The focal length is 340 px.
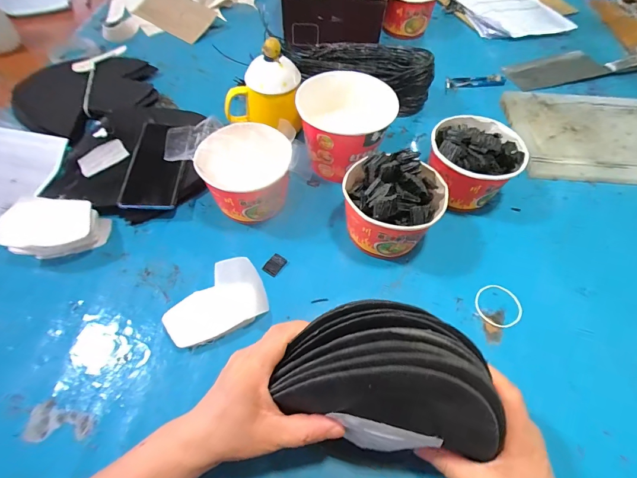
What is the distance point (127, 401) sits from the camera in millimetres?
345

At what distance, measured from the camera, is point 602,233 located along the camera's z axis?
1.545ft

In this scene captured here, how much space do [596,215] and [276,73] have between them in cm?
50.3

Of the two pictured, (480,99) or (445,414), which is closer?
(445,414)

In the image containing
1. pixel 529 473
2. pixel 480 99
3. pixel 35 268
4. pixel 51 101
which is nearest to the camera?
pixel 529 473

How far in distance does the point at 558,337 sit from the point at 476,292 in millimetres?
97

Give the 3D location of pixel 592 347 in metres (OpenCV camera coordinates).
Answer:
(0.308, 0.122, 0.377)

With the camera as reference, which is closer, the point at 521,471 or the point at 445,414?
the point at 445,414

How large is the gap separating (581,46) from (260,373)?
2.999 feet

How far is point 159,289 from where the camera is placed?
409 millimetres

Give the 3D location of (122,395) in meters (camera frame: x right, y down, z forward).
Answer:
(-0.203, 0.162, 0.347)

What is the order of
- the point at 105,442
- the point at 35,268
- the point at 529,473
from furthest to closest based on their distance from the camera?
the point at 35,268 → the point at 105,442 → the point at 529,473

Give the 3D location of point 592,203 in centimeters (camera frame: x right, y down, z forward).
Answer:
(41.0, -5.4, 50.1)

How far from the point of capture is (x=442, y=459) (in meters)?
0.275

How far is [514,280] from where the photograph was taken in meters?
0.426

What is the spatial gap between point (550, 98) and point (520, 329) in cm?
44.3

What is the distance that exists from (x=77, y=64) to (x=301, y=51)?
1.276ft

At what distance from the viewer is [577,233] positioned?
46.9 cm

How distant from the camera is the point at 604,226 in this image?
0.478 metres

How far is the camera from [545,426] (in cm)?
33.7

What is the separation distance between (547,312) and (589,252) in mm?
126

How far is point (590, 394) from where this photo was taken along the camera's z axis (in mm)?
352
